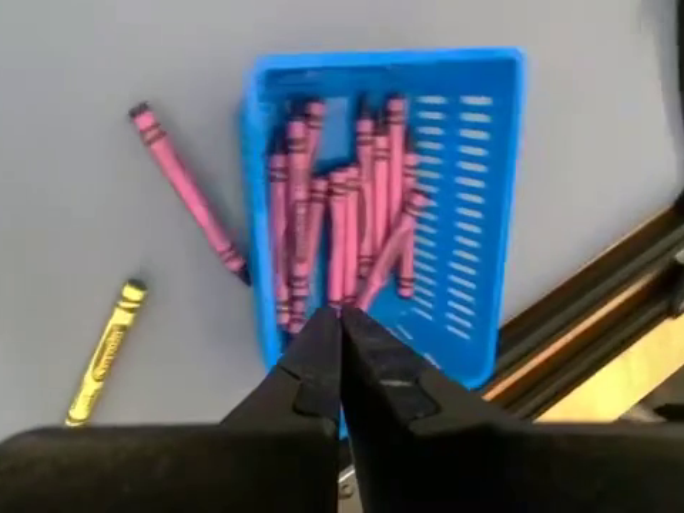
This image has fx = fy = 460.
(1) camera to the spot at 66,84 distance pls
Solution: 16.2 centimeters
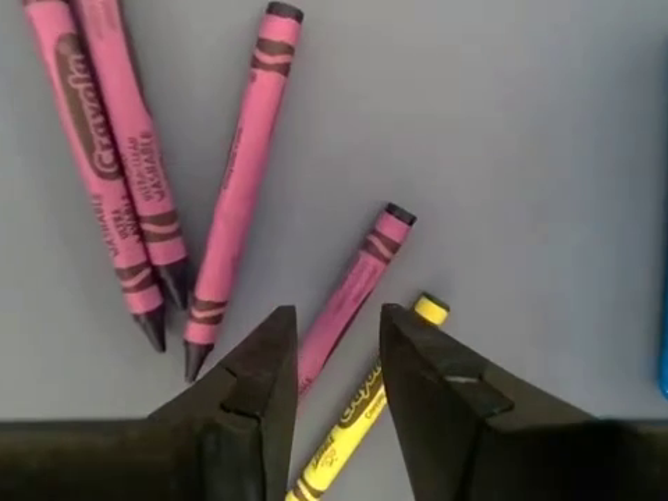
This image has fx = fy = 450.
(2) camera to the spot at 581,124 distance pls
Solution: 13.2 centimeters
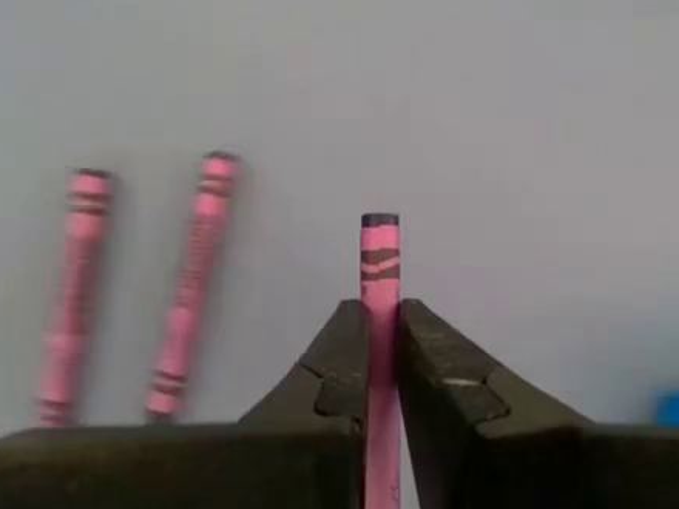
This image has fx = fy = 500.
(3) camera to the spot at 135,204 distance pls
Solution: 15.1 centimeters
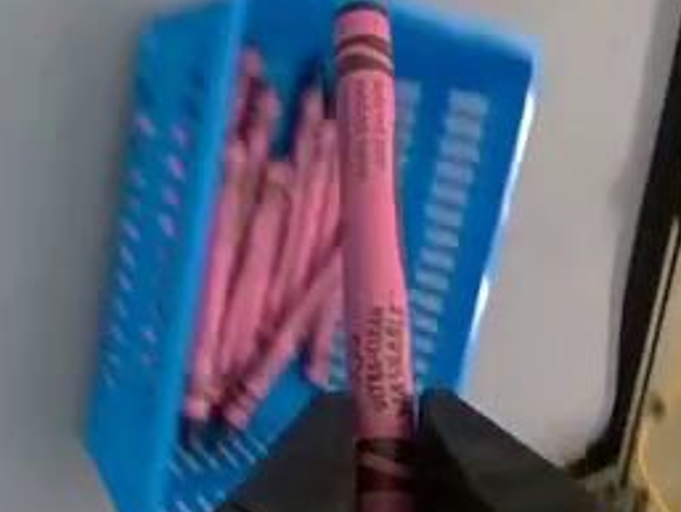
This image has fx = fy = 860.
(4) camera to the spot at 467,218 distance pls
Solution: 27.3 centimeters
